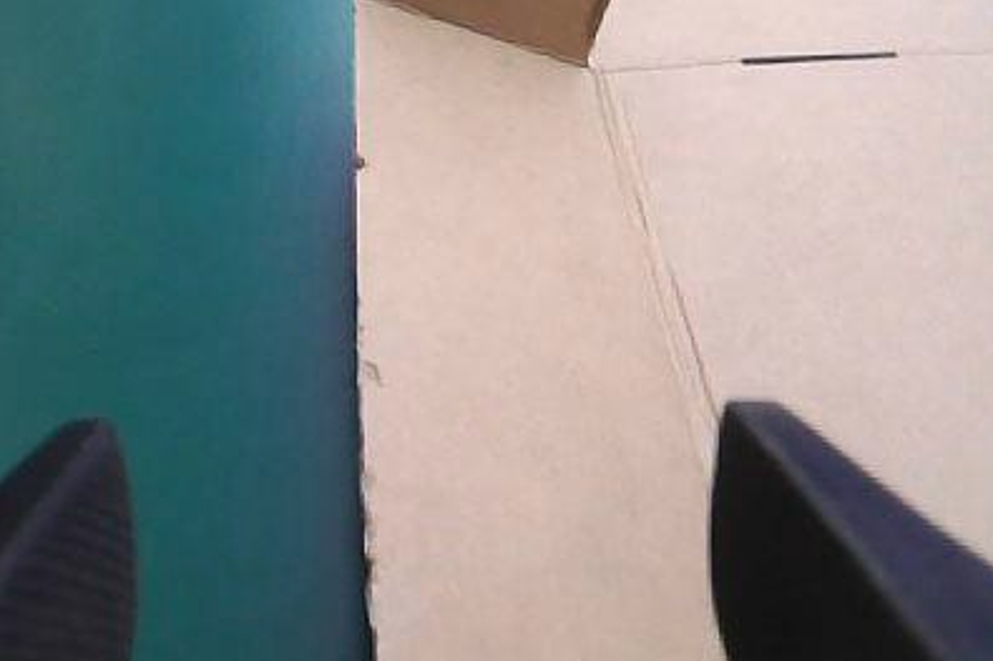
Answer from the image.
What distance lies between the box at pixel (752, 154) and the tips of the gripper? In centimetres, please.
33.9
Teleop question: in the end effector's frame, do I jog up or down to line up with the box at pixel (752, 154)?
down
